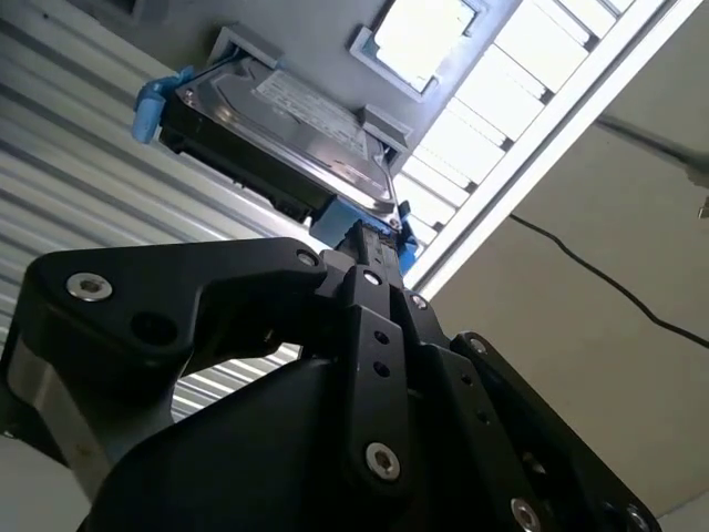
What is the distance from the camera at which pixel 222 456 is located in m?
0.06

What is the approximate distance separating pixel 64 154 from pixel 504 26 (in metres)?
0.31

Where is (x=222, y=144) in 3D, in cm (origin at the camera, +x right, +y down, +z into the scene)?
(-4.7, -4.3, 15.8)

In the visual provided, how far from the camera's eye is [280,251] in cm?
11.0

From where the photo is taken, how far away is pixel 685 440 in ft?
4.92

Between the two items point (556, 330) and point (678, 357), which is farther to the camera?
point (678, 357)

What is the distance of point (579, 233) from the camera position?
90.8 cm

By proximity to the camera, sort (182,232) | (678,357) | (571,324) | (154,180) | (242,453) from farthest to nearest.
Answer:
(678,357) > (571,324) > (182,232) > (154,180) > (242,453)

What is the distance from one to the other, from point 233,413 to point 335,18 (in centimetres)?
25.7

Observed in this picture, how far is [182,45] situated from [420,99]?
15.3 cm

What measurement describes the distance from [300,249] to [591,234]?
944 mm

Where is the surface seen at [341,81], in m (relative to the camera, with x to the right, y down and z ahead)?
(-0.007, -0.117, 0.281)

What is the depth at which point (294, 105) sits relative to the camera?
205 millimetres

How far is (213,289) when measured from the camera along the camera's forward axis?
3.49 inches

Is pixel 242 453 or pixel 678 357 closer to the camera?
pixel 242 453

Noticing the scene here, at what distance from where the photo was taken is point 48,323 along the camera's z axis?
0.215ft

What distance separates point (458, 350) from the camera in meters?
0.12

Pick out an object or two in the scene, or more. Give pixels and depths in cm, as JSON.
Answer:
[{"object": "disk", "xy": [299, 123], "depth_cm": 18.8}]
